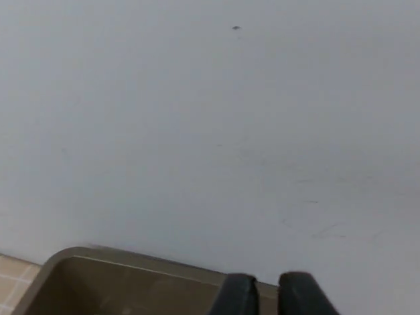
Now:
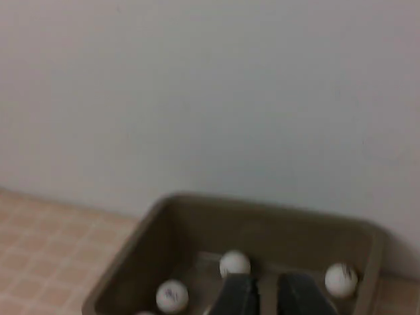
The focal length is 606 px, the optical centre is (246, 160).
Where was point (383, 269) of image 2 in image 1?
out of view
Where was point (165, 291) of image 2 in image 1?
out of view
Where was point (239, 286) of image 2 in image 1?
on the gripper
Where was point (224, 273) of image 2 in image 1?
out of view
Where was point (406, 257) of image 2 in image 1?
out of view
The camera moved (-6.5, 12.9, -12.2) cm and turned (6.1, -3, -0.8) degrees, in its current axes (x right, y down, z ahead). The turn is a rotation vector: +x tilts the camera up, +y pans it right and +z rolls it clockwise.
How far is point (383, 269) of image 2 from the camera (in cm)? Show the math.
Same point in image 1: out of view, so can't triangulate
Depth ≈ 74.5 cm
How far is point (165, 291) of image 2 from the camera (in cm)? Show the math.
Same point in image 1: out of view, so can't triangulate
Depth ≈ 70.6 cm
